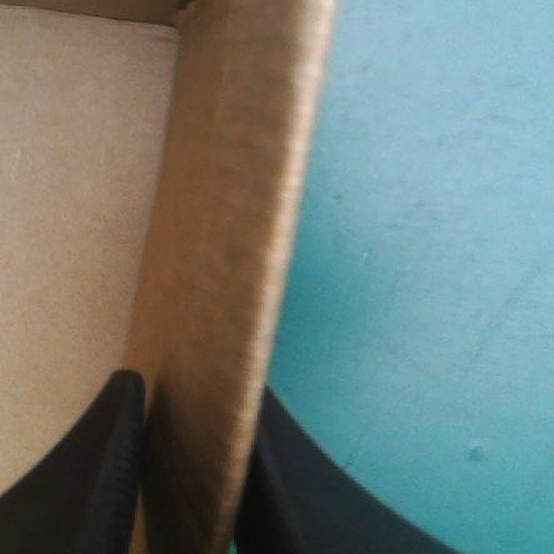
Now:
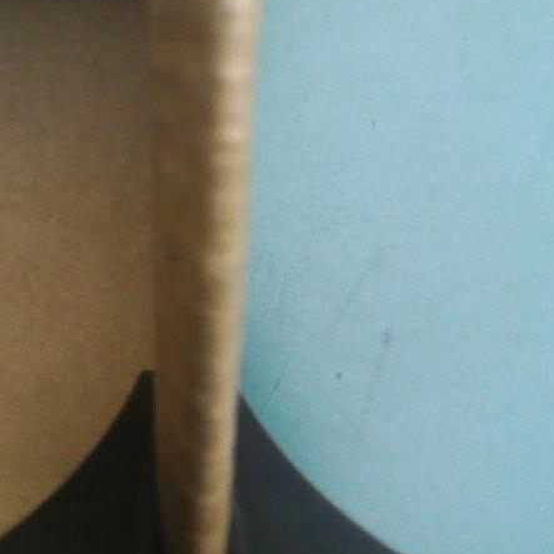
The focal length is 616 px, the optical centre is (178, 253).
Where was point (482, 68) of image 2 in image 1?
out of view
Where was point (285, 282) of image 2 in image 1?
[365, 258]
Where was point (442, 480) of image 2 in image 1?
out of view
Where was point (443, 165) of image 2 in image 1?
out of view
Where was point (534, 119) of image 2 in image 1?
out of view
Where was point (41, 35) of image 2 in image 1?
out of view
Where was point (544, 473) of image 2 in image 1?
out of view
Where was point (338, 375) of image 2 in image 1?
[467, 452]
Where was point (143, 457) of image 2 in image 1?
on the gripper
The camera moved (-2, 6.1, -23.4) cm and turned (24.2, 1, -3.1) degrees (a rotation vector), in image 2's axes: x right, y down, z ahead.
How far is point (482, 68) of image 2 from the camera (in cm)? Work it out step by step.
In image 1: out of view, so can't triangulate
Depth ≈ 41.9 cm
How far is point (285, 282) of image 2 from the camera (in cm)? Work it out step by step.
In image 1: (365, 258)
Lens distortion: small
Without the rotation = (365, 258) rotated by (-24.2, -1, 3.1) degrees = (364, 546)
Parallax in y = 546 - 282 = 264 px
Pixels from centre = 546 - 253 = 293 px
Depth = (focal length × move down - pixels from centre × move ahead) / parallax = (616 × 6.1 - 293 × (-23.4)) / 264 = (3757.6 - (-6856.2)) / 264 = 10613.8 / 264 = 40.2 cm
